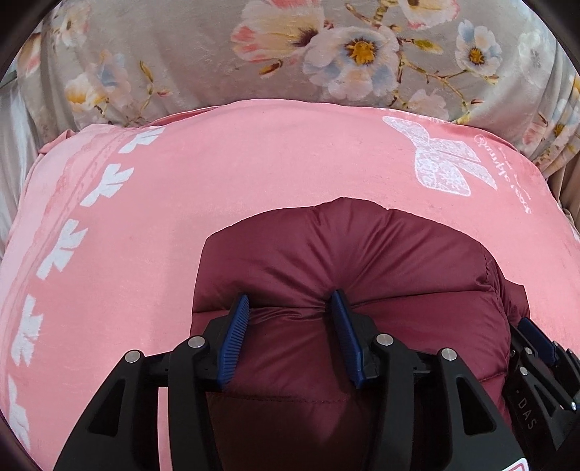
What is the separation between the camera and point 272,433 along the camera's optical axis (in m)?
0.07

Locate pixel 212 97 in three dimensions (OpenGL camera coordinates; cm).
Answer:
(-17.9, 33.5, -41.4)

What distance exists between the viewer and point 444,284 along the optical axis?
100 millimetres

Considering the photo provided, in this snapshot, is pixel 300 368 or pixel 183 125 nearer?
pixel 300 368

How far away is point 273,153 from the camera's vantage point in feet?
1.01

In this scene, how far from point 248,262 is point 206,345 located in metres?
0.06

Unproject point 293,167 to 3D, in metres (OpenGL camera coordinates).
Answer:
(0.003, 0.100, -0.286)

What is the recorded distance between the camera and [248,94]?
418 millimetres

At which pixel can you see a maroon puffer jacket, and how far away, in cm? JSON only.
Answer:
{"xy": [347, 261], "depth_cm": 11.7}

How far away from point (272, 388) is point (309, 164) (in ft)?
0.88

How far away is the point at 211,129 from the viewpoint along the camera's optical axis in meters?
0.36

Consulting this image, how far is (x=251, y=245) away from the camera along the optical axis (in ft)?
0.41

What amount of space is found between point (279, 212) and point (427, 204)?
21.2cm

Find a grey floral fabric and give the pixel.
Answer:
(189, 54)

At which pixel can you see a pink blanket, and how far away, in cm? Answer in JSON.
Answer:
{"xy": [225, 202], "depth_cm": 25.8}

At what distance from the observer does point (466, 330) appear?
0.08 metres

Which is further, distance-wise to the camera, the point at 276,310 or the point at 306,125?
the point at 306,125

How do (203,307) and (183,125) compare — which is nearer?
(203,307)

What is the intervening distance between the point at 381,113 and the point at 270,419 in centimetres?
55.4

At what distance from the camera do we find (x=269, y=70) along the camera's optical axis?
0.36m
